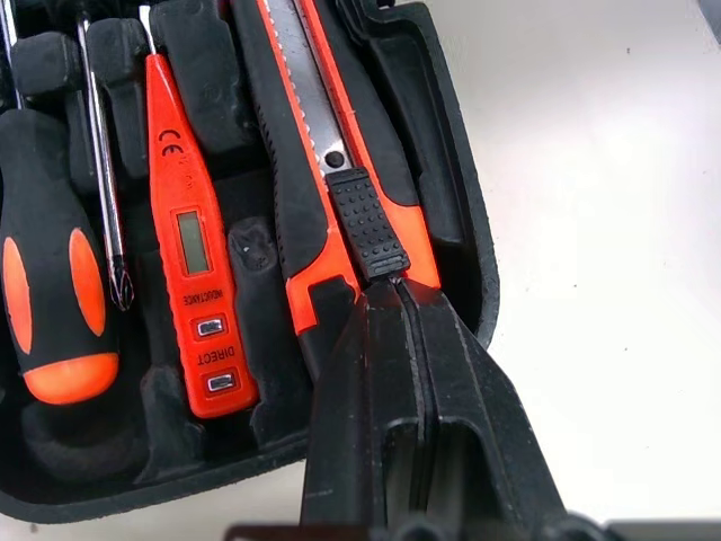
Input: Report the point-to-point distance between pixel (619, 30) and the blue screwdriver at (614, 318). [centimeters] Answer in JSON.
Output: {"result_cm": null}
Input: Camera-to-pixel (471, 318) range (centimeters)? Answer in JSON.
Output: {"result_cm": 11.0}
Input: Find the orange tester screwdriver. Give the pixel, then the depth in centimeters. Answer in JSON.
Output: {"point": [190, 248], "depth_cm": 11.5}
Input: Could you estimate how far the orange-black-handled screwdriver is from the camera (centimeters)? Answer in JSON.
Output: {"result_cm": 11.2}
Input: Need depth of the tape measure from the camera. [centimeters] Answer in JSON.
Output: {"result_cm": null}
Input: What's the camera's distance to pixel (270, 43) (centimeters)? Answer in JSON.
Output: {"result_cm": 12.3}
